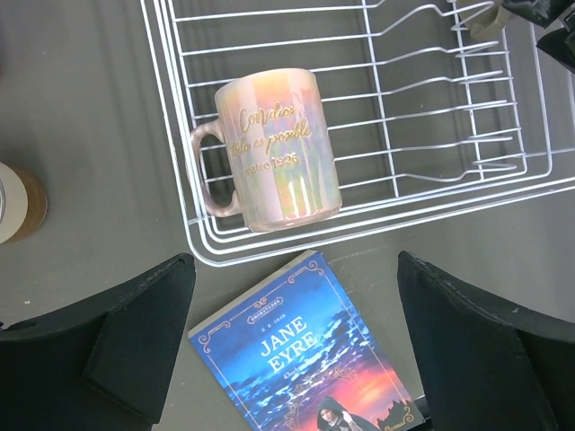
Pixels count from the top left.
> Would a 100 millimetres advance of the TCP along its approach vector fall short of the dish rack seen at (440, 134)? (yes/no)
yes
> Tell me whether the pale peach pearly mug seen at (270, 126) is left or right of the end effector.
Hmm, left.
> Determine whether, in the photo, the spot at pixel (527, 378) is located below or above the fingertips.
In the photo, the spot at pixel (527, 378) is below the fingertips.
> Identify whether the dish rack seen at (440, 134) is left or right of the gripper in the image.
Right, as far as I can tell.
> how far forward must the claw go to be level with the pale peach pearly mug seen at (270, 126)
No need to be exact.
I'd say 13 centimetres.
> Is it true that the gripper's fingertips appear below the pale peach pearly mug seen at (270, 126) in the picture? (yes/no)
Yes.
